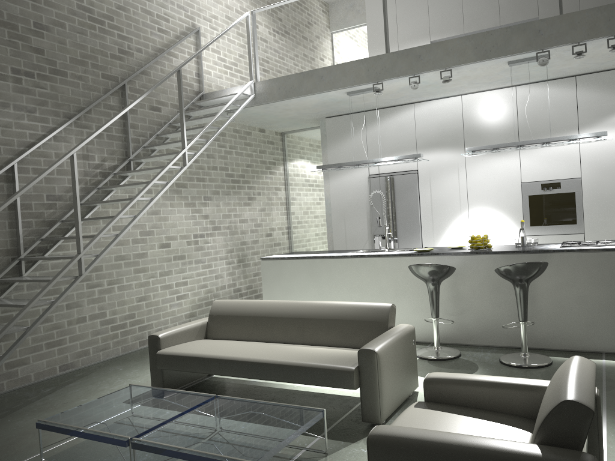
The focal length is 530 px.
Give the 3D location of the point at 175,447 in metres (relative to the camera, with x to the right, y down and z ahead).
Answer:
(-0.69, 1.14, 2.80)

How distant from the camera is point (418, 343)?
5.80m

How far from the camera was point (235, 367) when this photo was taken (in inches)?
158

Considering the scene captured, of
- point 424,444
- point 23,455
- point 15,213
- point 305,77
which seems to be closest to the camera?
point 424,444

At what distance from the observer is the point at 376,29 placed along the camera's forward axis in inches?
396

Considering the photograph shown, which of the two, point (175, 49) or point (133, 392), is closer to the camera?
point (133, 392)

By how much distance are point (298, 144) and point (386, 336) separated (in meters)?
5.97

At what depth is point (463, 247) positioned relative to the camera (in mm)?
6159

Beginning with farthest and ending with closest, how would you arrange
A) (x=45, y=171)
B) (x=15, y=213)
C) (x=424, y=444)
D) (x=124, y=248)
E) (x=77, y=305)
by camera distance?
1. (x=124, y=248)
2. (x=77, y=305)
3. (x=15, y=213)
4. (x=45, y=171)
5. (x=424, y=444)

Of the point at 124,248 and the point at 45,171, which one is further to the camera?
the point at 124,248

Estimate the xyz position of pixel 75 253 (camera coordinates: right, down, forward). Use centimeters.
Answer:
(-247, 25, 566)

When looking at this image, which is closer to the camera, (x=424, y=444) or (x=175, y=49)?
(x=424, y=444)

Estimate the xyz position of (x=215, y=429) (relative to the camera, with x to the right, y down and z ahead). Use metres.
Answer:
(-0.52, 1.13, 3.03)

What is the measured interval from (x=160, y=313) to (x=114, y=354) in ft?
2.68

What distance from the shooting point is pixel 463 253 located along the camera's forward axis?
5.51 m

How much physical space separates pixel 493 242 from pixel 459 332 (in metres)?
2.07

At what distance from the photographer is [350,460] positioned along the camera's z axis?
311 centimetres

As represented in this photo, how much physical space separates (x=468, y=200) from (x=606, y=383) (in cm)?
356

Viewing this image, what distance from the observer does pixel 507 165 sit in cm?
705

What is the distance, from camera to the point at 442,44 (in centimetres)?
590

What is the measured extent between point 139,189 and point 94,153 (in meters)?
0.74

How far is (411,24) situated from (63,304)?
7619mm

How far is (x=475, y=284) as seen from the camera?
17.9 ft
